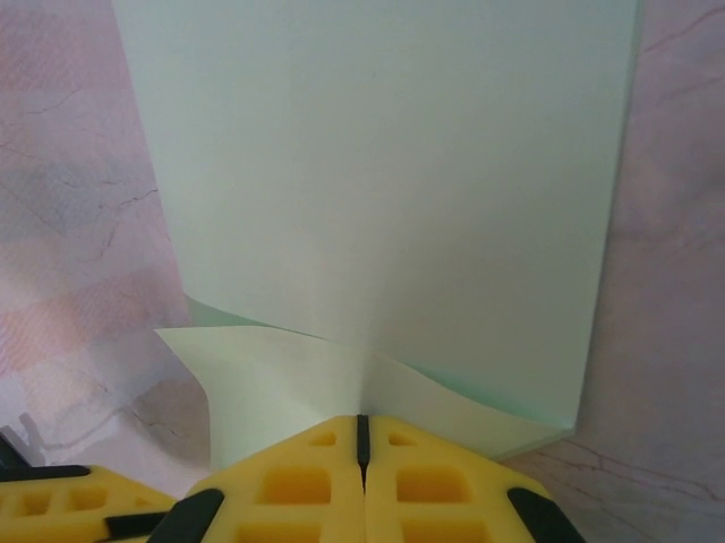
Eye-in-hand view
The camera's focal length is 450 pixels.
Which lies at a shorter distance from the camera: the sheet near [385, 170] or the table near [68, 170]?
sheet
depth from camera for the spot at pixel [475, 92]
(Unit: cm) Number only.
6
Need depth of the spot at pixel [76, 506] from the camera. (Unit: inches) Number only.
5
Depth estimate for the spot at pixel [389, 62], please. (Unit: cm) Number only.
7
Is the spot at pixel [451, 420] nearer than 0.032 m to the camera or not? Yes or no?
no
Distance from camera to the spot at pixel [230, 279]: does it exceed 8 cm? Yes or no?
yes
